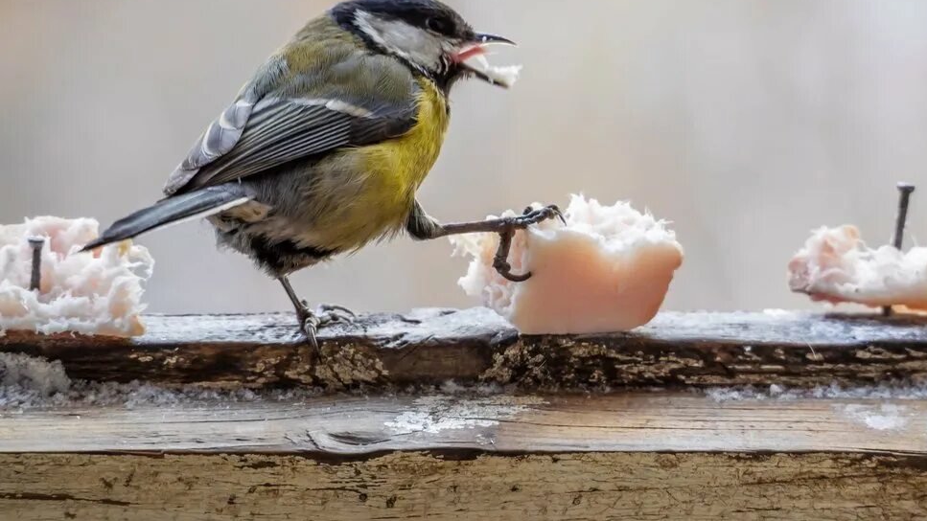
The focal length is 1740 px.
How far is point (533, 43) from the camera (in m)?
0.567
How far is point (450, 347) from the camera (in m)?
0.454
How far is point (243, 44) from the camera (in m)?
0.556
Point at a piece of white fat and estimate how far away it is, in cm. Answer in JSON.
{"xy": [577, 271], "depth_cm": 45.2}
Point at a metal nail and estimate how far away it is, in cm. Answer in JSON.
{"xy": [899, 225], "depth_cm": 49.4}
